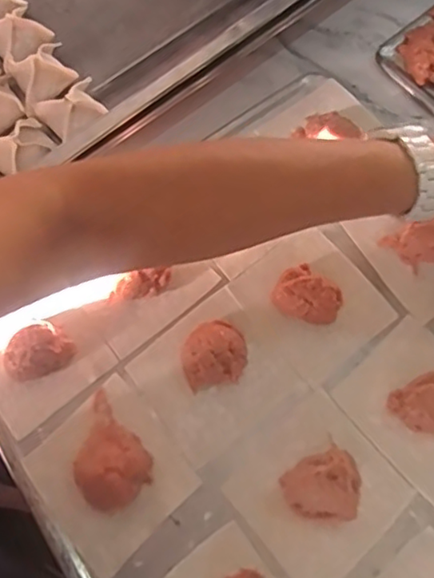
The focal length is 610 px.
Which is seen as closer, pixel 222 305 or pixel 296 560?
pixel 296 560

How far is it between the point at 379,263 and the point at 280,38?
0.197 m

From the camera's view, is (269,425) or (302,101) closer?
(269,425)

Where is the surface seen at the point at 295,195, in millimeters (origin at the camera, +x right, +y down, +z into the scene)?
(37, -46, 294)

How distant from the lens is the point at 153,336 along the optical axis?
410mm

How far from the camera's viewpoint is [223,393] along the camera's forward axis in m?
0.401

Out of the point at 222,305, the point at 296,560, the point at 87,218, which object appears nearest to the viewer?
the point at 87,218

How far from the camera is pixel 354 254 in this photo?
424 mm

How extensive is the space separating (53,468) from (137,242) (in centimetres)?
17.5

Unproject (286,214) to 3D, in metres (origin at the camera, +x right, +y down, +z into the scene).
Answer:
(0.034, -0.038, 0.304)

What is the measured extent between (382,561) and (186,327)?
0.167 meters

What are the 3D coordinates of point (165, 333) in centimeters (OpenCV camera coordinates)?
(-3.5, 2.6, 41.1)

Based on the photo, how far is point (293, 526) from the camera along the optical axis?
1.248 feet

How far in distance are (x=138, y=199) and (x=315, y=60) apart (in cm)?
26.9

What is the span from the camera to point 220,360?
38.9 cm

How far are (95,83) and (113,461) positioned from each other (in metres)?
0.263

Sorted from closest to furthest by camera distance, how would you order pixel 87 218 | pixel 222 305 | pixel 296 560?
pixel 87 218 → pixel 296 560 → pixel 222 305

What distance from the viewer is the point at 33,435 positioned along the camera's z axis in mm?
392

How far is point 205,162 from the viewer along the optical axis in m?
0.273

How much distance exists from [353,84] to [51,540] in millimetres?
367

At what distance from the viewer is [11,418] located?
0.394 metres

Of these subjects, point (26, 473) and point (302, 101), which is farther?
point (302, 101)

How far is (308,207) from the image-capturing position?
30.4cm
